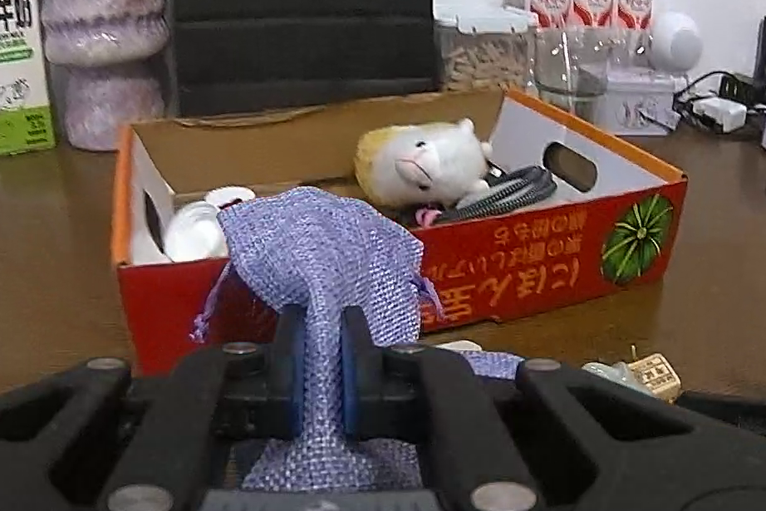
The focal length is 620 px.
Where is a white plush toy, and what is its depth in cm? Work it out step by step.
Location: (405, 164)
Opposite edges: (419, 125), (427, 203)
Span in pixels = √((427 − 419)² + (203 − 125)²) = 78 px
Real span ≈ 5.2 cm
Distance = focal length × real span / span in pixels = 620 × 5.2 / 78 = 41.3 cm
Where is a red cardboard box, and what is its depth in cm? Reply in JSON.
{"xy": [576, 247], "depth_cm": 31.9}
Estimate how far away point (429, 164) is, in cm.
38.4
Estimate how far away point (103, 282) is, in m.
0.380
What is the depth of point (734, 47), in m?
0.753
